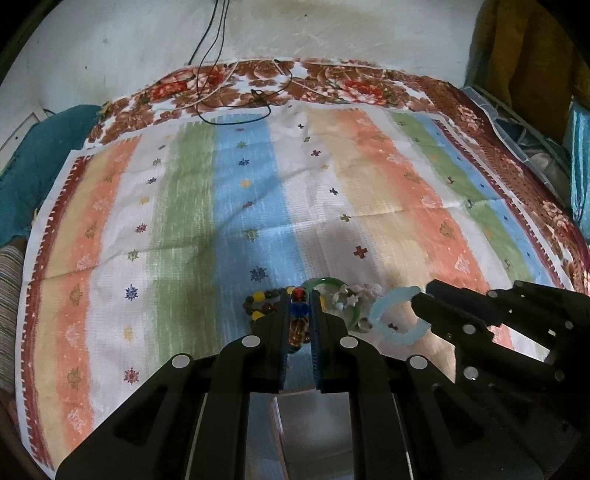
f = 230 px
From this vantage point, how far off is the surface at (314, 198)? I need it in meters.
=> Its depth is about 0.354 m.
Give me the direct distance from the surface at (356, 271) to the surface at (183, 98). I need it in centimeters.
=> Close to 71.6 cm.
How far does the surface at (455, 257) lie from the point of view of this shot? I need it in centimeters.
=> That's 32.0 cm.
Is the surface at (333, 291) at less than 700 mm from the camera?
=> Yes.
